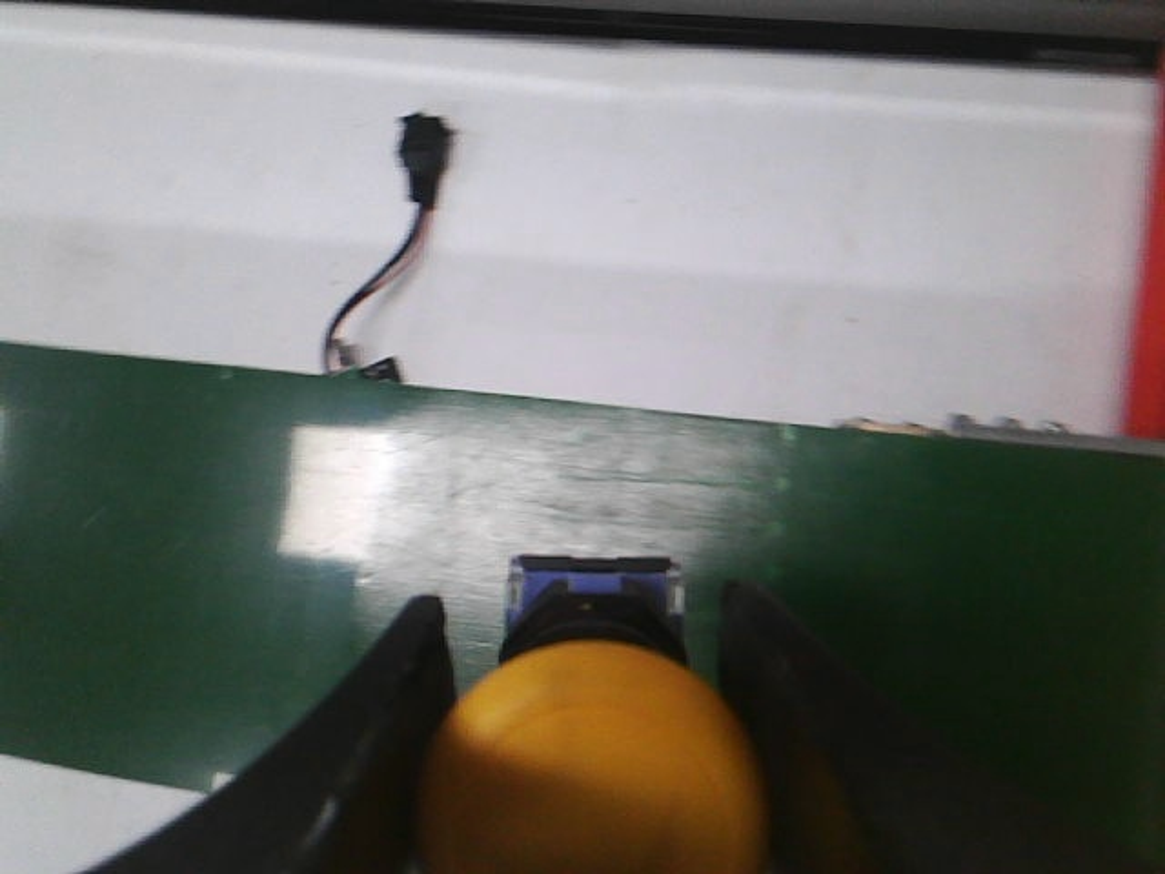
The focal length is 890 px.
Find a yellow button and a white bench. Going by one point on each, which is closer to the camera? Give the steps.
Yellow button: at (592, 767), depth ≈ 7.4 cm
White bench: at (729, 219), depth ≈ 38.5 cm
Compare the depths: 7.4 < 38.5
Closer: yellow button
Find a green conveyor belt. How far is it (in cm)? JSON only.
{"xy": [221, 548], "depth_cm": 32.2}
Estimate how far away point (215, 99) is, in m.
0.438
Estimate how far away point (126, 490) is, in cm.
33.3
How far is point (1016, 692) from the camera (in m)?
0.271
